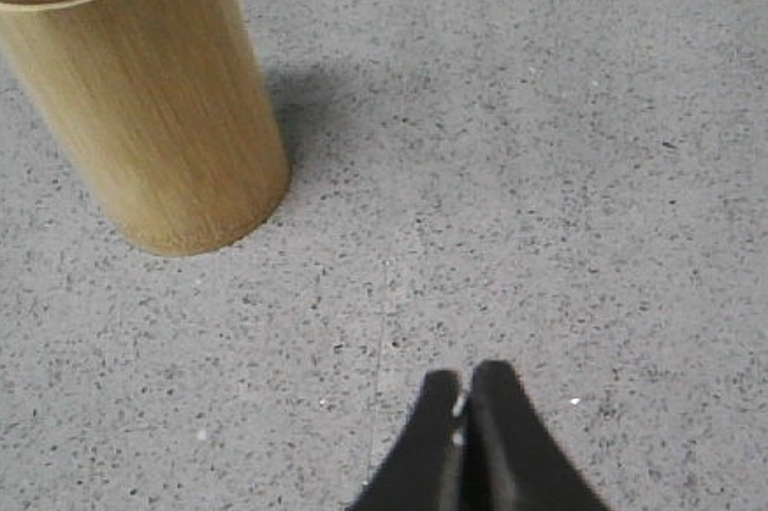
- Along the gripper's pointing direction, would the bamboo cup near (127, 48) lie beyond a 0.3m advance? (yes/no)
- no
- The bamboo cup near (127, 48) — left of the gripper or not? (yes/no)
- yes
